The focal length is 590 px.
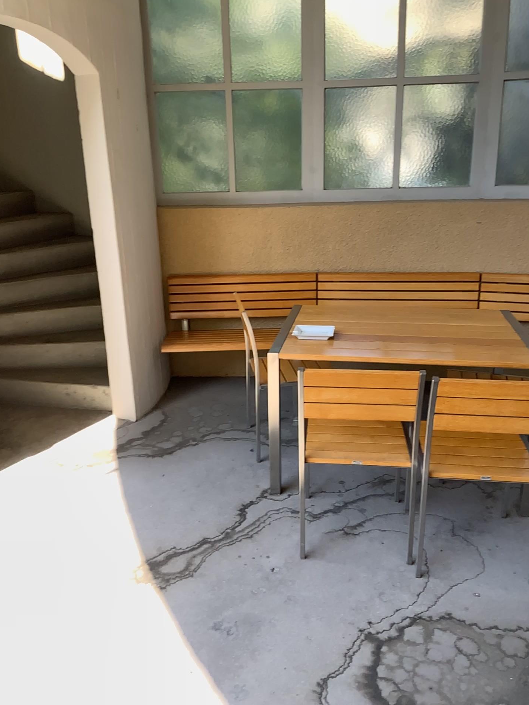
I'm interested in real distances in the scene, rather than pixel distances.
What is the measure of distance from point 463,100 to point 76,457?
3.28m

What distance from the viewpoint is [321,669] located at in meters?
1.92

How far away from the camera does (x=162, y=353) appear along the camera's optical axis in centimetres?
397

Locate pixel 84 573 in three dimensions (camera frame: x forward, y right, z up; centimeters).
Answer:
(238, -72, -89)

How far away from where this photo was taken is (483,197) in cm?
394

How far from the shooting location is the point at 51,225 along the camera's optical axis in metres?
4.88

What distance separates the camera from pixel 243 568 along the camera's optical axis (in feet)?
7.86

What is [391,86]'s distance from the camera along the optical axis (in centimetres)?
392

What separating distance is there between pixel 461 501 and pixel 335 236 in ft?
6.74

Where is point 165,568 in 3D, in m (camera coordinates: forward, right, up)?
(2.41, -0.40, -0.87)

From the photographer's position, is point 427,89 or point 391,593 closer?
point 391,593

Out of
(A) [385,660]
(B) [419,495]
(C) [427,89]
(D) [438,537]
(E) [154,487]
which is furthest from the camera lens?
(C) [427,89]

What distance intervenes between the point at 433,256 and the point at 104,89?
7.58 ft

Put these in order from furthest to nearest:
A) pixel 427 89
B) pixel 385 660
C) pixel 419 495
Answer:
pixel 427 89 > pixel 419 495 > pixel 385 660

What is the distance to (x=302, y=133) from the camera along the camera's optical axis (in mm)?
4058

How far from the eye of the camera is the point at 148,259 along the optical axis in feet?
12.5

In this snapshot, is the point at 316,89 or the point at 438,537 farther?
the point at 316,89

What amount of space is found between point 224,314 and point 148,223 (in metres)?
0.85

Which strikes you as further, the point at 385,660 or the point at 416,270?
the point at 416,270

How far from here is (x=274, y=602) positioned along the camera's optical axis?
7.26 ft

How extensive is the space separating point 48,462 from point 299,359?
1.71 m

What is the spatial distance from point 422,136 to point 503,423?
2573 millimetres

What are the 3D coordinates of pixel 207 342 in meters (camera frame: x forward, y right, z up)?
(3.92, -0.38, 0.06)
